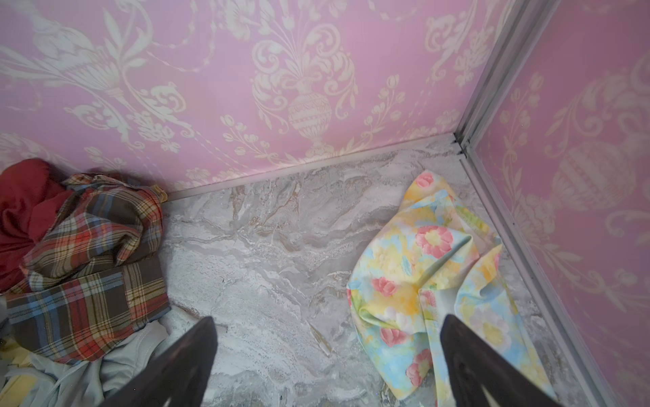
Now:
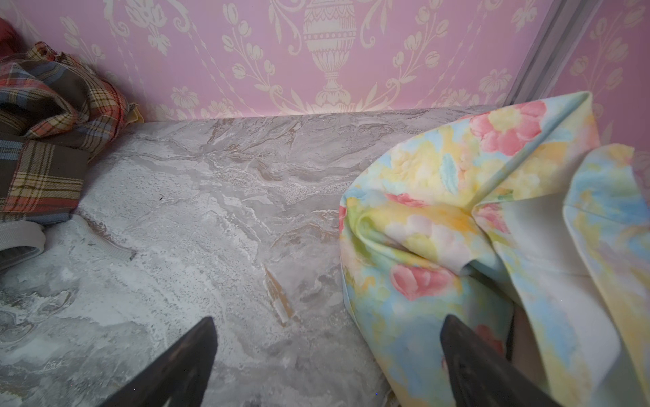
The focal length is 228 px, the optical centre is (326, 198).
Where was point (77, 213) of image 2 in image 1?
[171, 302]
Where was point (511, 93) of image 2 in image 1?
[461, 122]
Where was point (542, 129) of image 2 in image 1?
[451, 249]
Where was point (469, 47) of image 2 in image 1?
[424, 103]
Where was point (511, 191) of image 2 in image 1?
[436, 284]
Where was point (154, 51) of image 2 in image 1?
[167, 152]
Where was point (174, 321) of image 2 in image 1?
[269, 365]
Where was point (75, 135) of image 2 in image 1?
[142, 246]
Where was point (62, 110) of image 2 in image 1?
[131, 237]
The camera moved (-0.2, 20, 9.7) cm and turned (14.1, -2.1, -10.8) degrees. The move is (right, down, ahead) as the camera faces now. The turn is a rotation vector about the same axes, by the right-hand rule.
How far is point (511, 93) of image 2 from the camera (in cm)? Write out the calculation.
In image 1: (461, 122)
Lens distortion: small, but non-square pixels can throw off triangulation
Estimated depth ≈ 39.5 cm
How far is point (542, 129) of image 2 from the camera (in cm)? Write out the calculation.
In image 1: (451, 249)
Lens distortion: small
Corrected for the turn = (451, 249) rotated by (-14.1, 2.1, 10.8) degrees = (457, 342)
Disparity in y = 342 − 129 = 213 px
Pixels from centre = 342 − 198 = 144 px
Depth = (focal length × move down − pixels from centre × move ahead) ÷ disparity = (228 × 20 − 144 × 9.7) ÷ 213 = (4560 − 1396.8) ÷ 213 = 3163.2 ÷ 213 = 14.9 cm
